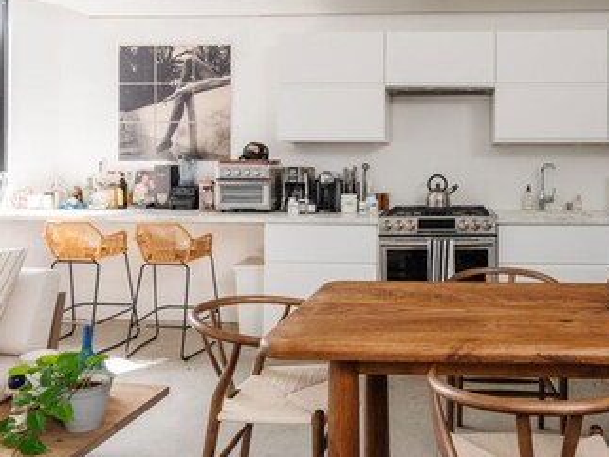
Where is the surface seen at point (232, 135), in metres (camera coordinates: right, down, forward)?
(-0.56, -0.79, 4.74)

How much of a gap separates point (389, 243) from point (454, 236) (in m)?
0.44

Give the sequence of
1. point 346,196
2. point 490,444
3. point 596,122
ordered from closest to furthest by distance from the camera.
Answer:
point 490,444 → point 596,122 → point 346,196

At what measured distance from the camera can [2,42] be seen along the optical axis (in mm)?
4873

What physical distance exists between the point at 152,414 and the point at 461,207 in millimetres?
2392

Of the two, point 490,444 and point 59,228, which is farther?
point 59,228

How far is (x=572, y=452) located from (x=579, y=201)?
3190 mm

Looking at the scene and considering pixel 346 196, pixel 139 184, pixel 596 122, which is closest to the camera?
pixel 596 122

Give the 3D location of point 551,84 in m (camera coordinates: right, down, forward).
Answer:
(1.75, -1.02, 3.58)

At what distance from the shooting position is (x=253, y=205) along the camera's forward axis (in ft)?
14.2

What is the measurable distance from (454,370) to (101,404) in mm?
1578

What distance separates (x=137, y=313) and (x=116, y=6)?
2443 mm

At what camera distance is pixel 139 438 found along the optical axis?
3.00 metres

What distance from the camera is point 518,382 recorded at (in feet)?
10.4

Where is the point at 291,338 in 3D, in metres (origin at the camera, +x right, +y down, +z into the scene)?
(-0.02, 0.31, 1.67)

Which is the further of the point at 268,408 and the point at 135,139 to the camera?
the point at 135,139

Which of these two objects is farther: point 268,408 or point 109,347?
point 109,347

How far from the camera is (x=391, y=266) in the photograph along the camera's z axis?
12.4ft

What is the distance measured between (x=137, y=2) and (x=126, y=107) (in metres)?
0.91

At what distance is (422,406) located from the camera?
10.1 feet

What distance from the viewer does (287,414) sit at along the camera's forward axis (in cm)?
202

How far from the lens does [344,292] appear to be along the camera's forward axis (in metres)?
2.23

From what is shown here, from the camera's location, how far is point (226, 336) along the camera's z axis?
6.35 feet
